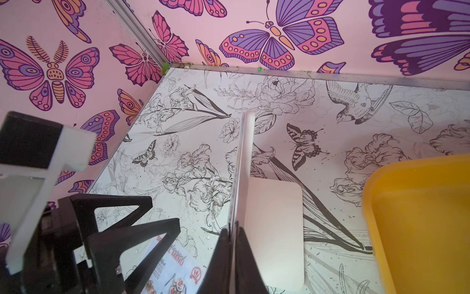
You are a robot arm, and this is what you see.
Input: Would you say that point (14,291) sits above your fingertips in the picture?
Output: No.
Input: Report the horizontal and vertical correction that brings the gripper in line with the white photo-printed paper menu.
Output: The planar move that aligns the end effector with the white photo-printed paper menu is 98 mm left and 252 mm down.
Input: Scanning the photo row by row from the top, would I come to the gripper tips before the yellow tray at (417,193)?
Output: No.
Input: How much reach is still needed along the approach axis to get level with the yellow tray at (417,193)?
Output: The approach depth from the fingertips to the yellow tray is about 119 mm.
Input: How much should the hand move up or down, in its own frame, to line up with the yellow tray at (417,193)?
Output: The up/down move of the end effector in its own frame that lines it up with the yellow tray at (417,193) is 73 mm down.
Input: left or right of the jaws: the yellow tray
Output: To grasp the yellow tray, the jaws have to slide right.
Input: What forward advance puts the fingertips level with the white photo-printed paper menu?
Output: The along-axis distance from the fingertips to the white photo-printed paper menu works out to 112 mm.
